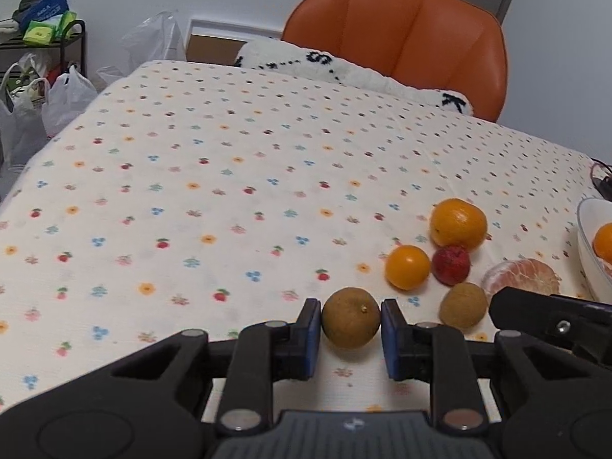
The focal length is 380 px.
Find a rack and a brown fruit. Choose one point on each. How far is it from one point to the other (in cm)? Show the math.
Rack: pixel (80, 34), depth ≈ 116.1 cm
Brown fruit: pixel (349, 311), depth ≈ 14.7 cm
Gap across the image ≈ 141.6 cm
Depth gap = 116.1 − 14.7 = 101.4 cm
Total distance = √(gap across the image² + depth gap²) = √(141.6² + 101.4²) = 174.2 cm
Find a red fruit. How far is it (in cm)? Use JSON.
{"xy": [451, 260], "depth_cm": 21.7}
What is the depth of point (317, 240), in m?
0.22
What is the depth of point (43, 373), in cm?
10.8
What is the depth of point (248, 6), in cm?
136.5
